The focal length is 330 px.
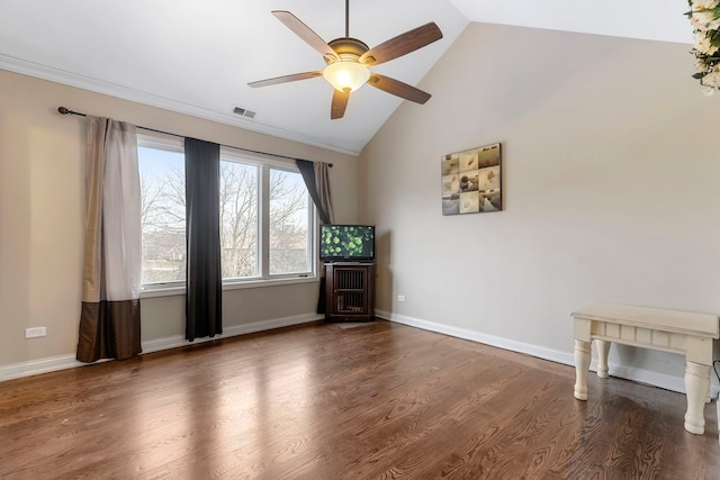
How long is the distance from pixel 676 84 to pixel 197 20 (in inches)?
166

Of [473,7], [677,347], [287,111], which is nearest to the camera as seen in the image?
[677,347]

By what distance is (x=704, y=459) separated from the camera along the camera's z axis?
184 cm

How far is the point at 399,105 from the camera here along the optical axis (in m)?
4.94

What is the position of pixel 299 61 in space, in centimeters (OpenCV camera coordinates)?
(-69, -206, 378)

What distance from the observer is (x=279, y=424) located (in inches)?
85.9

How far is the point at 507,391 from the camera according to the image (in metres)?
2.68

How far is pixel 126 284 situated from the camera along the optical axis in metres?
3.42

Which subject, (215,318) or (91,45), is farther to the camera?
(215,318)

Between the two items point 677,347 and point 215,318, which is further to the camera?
point 215,318

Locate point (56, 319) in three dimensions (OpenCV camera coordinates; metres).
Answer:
(-2.92, 0.77, 3.15)

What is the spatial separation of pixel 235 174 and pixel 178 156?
0.72 meters

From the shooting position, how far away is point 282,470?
1733mm

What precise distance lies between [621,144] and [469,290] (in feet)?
6.97

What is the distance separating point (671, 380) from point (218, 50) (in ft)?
16.9

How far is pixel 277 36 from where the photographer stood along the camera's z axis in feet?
11.3

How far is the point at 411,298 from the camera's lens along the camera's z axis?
4.80 metres

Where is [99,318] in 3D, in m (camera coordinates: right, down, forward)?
(-2.63, 0.79, 3.30)

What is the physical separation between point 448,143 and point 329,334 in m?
2.98

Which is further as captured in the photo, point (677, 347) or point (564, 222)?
point (564, 222)

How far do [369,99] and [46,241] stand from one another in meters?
3.99

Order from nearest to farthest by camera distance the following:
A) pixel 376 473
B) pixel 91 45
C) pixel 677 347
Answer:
pixel 376 473
pixel 677 347
pixel 91 45

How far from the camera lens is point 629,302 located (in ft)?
9.54
